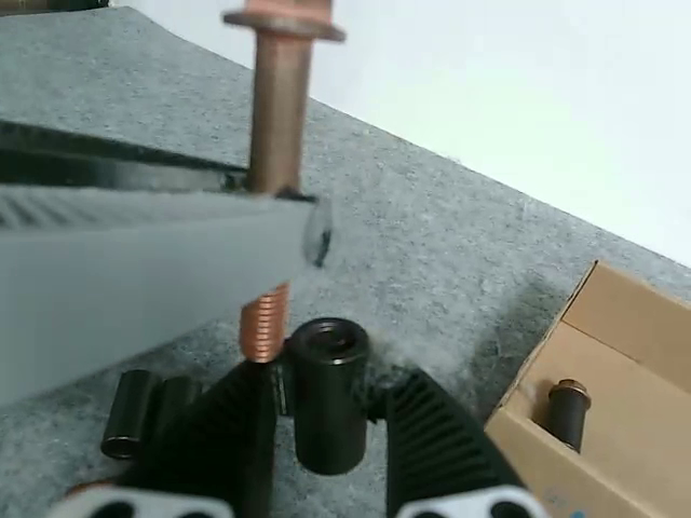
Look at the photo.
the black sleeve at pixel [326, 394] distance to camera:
107 millimeters
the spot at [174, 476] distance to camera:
77 millimeters
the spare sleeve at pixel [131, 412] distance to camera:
204 millimeters
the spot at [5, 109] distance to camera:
405 millimeters
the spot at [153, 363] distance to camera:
240 millimeters
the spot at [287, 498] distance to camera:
202 millimeters
